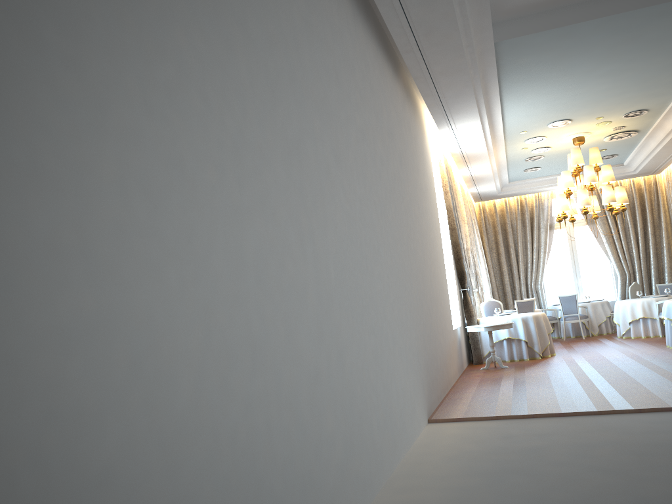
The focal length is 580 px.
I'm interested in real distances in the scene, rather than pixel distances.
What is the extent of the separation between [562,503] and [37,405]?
318 cm

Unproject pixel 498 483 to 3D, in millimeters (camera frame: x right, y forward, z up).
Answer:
(1114, 3993, -1592)

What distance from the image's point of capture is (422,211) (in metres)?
8.09

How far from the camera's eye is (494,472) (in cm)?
425

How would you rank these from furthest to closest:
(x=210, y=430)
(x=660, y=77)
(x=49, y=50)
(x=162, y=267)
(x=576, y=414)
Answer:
(x=660, y=77)
(x=576, y=414)
(x=210, y=430)
(x=162, y=267)
(x=49, y=50)

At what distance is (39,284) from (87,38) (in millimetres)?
784

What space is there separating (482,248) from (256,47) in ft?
43.8

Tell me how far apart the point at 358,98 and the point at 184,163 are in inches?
129

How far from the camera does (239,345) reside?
2.41m

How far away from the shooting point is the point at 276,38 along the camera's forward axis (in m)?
3.34

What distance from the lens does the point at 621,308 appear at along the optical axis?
13147mm

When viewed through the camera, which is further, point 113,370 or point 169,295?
point 169,295

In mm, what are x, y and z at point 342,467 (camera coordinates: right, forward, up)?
(37, 3423, -1268)

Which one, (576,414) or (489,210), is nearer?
(576,414)

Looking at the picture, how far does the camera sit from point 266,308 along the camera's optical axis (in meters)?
2.71

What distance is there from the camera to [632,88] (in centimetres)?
938

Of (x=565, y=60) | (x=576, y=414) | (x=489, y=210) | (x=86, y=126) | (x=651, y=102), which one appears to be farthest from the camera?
(x=489, y=210)

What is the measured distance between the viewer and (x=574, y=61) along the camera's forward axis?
8004 millimetres

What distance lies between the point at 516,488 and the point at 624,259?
13797mm

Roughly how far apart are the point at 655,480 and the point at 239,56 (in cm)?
360

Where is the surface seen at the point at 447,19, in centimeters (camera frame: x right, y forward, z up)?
(112, 588, 235)

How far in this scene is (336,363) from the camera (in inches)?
141

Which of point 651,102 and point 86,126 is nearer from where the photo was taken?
point 86,126
